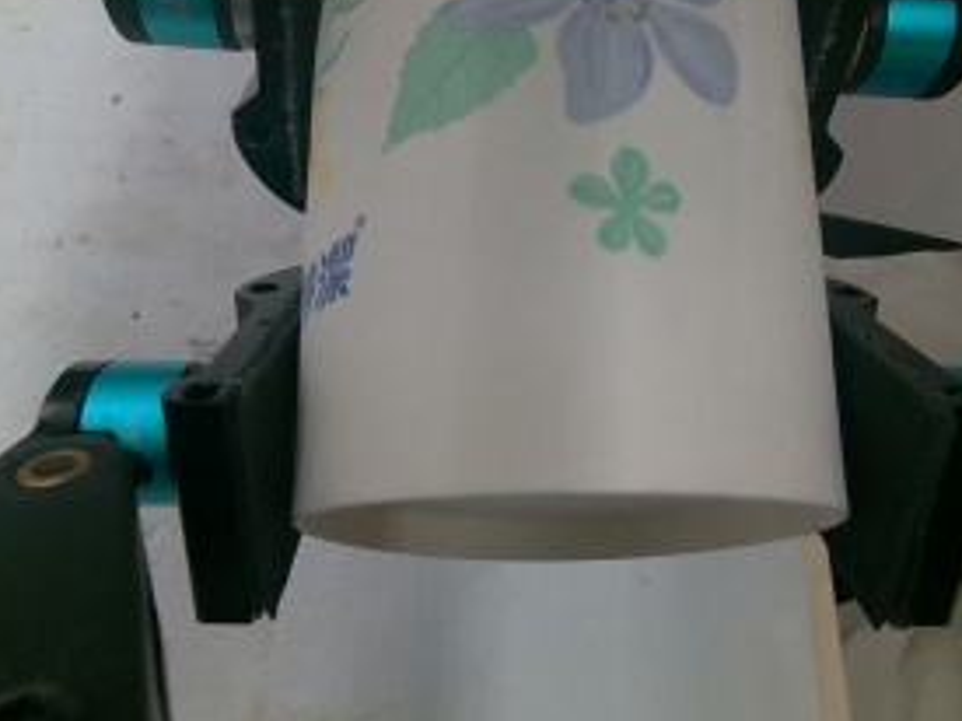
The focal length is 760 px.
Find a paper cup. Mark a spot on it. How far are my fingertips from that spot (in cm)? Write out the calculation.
Where the fingertips would meet: pixel (544, 361), depth ≈ 11.4 cm
Paper cup: pixel (578, 327), depth ≈ 5.4 cm
Forward = object depth − fingertip depth = 5.4 − 11.4 = -6.0 cm
Right of the fingertips ≈ -0.3 cm
Down from the fingertips ≈ -0.6 cm
Total distance = √(forward² + right² + down²) = √((-6.0)² + (-0.3)² + (-0.6)²) = 6.0 cm
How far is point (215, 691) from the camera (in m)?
0.175
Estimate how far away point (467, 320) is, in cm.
5.5
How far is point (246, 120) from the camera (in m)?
0.094
